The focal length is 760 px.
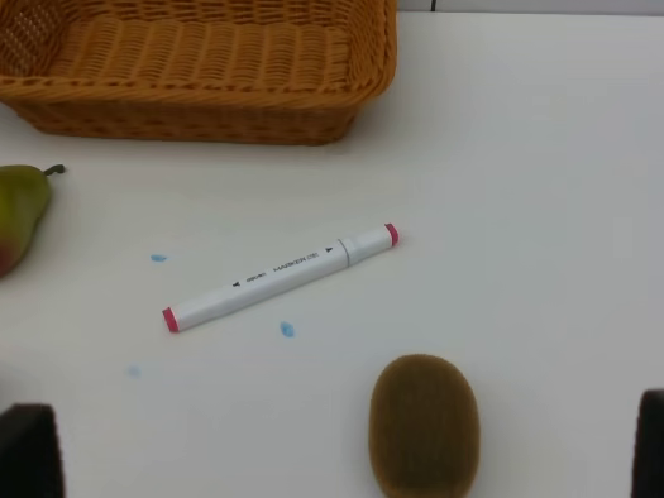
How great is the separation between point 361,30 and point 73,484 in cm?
39.3

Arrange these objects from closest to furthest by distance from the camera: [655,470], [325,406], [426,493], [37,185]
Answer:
[655,470]
[426,493]
[325,406]
[37,185]

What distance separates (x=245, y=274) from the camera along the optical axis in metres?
0.477

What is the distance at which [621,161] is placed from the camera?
53.5 cm

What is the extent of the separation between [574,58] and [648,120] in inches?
3.46

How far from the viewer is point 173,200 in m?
0.524

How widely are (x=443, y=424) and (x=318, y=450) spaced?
73mm

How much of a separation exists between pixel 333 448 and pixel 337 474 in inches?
0.57

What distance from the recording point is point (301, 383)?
1.394 ft

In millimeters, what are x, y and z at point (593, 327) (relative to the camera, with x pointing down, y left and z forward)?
(45, -150, 443)

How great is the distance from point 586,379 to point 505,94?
0.255 metres

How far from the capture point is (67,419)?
41.6 cm

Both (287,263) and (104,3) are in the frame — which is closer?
(287,263)

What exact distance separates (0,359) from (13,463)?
373 millimetres

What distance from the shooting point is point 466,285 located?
1.529 ft

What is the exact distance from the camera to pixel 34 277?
48.3cm

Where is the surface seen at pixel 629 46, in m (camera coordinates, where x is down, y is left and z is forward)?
(-0.164, -0.241, 0.625)

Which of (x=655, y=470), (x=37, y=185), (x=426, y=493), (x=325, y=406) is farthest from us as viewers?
(x=37, y=185)

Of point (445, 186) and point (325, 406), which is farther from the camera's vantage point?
point (445, 186)

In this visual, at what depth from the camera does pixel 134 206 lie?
1.710 ft

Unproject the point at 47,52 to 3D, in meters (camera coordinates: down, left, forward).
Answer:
(-0.159, 0.229, 0.616)

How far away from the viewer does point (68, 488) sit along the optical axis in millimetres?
389
